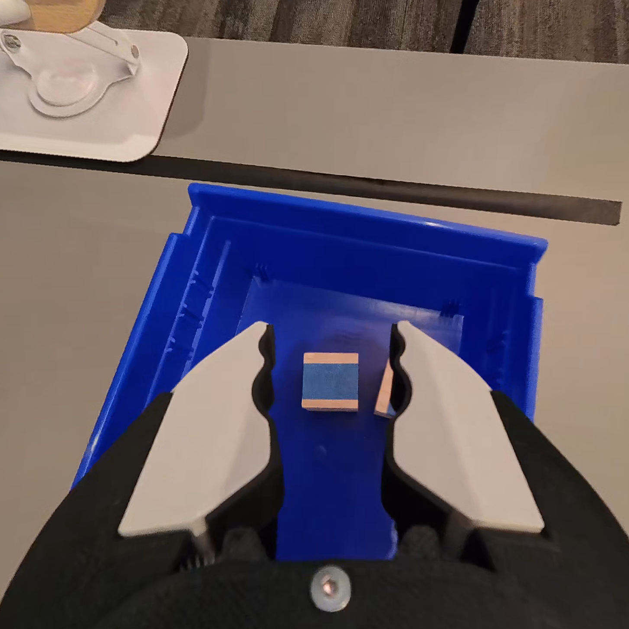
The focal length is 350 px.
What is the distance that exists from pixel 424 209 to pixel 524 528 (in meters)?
0.301

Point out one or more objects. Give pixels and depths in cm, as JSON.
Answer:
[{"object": "blue bin", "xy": [361, 239], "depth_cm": 22.8}, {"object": "grey table", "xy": [506, 117], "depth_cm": 34.2}, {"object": "striped cube", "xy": [329, 381], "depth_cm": 23.6}]

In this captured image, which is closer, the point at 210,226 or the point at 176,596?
the point at 176,596

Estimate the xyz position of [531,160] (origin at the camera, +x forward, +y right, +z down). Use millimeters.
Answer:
(323, 201, -139)

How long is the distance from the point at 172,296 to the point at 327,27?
1.644 m

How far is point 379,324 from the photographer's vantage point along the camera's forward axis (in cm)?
28.6

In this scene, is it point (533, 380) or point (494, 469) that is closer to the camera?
point (494, 469)

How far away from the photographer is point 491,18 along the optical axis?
136.6 centimetres

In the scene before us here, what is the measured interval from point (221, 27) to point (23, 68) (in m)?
1.393

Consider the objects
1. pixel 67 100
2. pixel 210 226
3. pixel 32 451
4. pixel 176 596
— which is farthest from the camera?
pixel 67 100

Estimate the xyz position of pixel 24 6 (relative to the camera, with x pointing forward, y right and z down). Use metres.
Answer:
(0.246, -0.176, -0.186)

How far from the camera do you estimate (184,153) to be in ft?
1.220

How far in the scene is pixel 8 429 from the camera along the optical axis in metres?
0.297

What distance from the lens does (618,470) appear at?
22.9cm

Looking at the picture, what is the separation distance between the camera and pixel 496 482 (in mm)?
65

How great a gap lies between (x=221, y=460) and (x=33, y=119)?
0.484m

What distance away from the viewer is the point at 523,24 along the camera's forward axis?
1.337 meters

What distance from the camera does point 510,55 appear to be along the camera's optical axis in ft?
4.255
